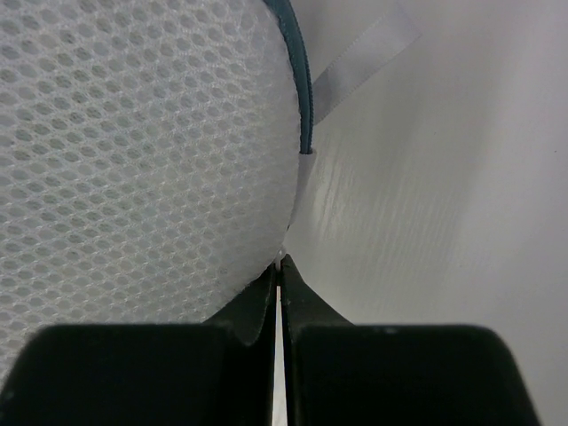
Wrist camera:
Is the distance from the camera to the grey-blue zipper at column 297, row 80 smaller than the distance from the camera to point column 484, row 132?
yes

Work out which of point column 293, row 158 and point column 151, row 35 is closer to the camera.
point column 151, row 35

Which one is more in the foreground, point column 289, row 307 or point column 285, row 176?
point column 289, row 307

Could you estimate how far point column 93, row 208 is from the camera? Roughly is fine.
about 10 cm

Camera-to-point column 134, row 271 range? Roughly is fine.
about 11 cm

